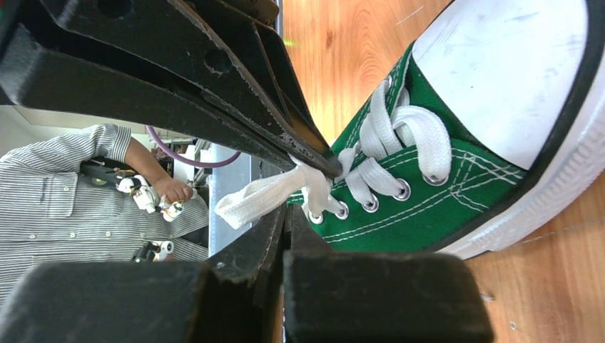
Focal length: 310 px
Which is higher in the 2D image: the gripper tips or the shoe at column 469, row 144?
the shoe at column 469, row 144
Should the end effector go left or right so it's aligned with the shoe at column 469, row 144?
right
